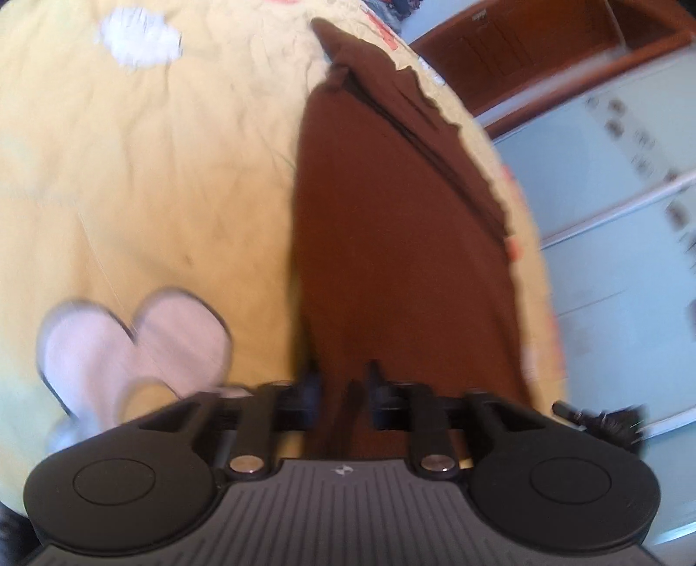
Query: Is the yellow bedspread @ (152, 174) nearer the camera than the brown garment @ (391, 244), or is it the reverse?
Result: yellow bedspread
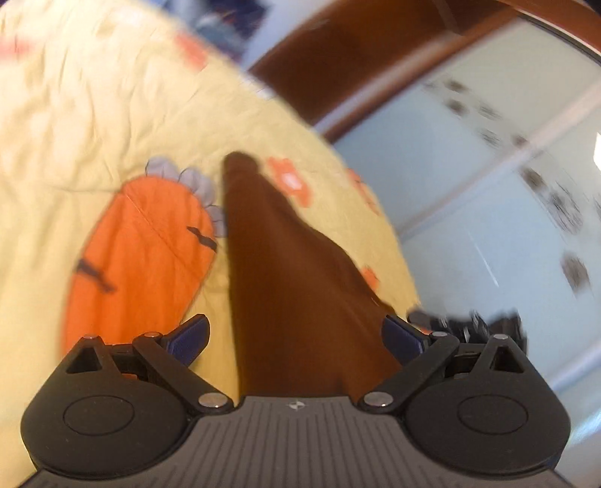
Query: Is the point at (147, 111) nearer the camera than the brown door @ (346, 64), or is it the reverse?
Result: point at (147, 111)
